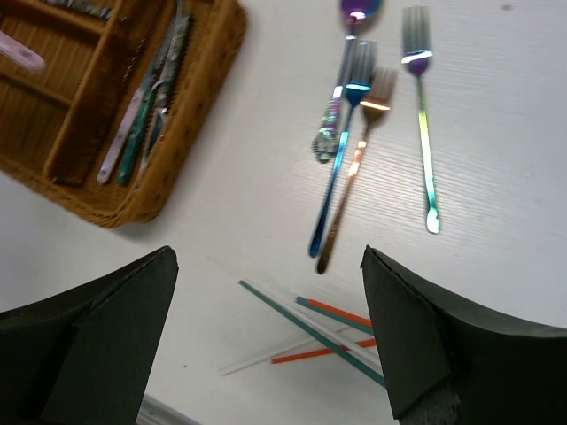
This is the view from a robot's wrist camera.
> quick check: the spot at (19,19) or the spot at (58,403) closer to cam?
Closer: the spot at (58,403)
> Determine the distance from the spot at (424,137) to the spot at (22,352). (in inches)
They're about 13.1 inches apart.
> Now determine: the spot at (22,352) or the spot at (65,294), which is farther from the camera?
The farther one is the spot at (65,294).
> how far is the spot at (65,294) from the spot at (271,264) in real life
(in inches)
approx 10.5 inches
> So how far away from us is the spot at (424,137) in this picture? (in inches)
About 12.8 inches from the camera.
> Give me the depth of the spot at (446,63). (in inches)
12.8 inches, roughly.
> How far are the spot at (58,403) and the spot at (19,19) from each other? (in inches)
About 23.7 inches, straight-line.
